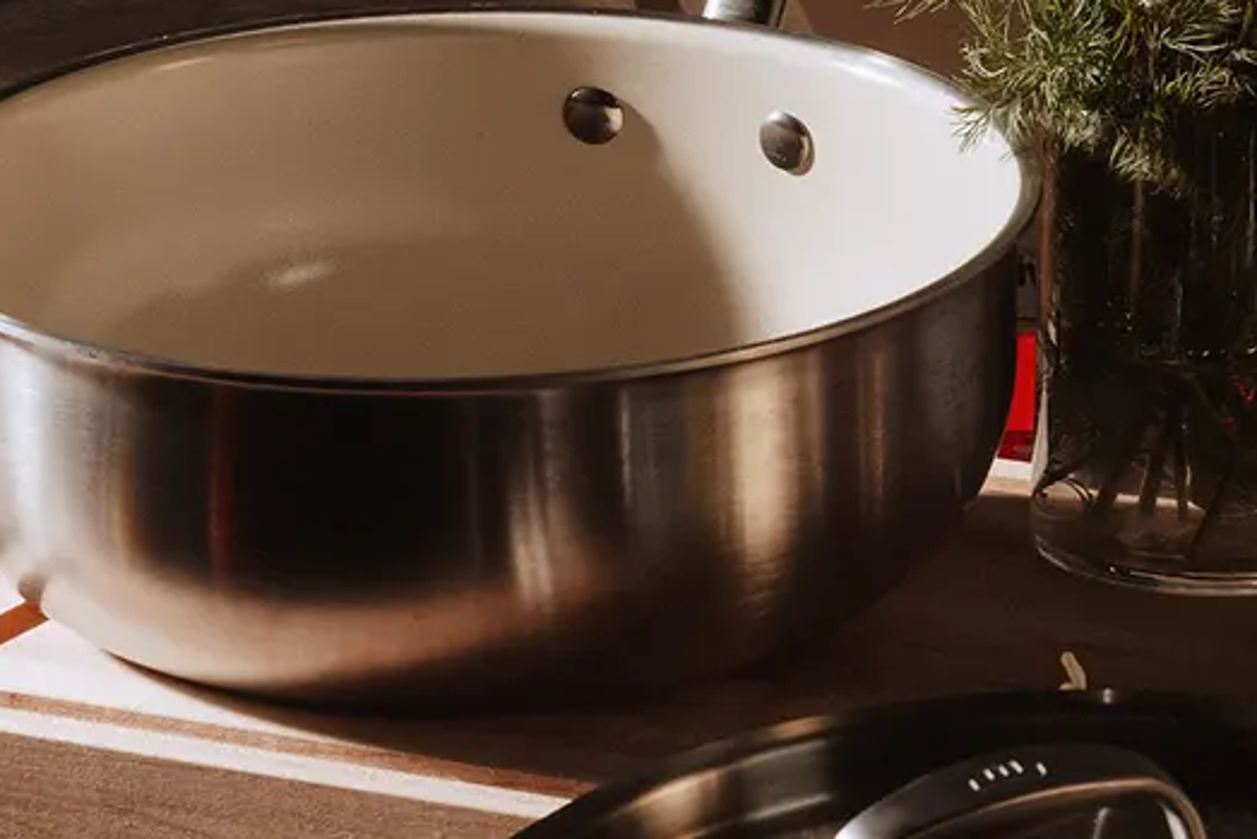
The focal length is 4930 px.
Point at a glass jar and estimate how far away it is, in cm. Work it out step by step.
Location: (1219, 361)
Opposite edges: (1188, 587), (1248, 121)
Apparent span = √((1248 - 1188)² + (587 - 121)²) = 470 px
Actual span ≈ 10.3 cm
Depth = focal length · actual span / apparent span = 4930 · 10.3 / 470 = 108.0 cm
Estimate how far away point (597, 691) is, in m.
1.014
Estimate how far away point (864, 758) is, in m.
0.958
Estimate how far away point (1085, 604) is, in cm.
108.0
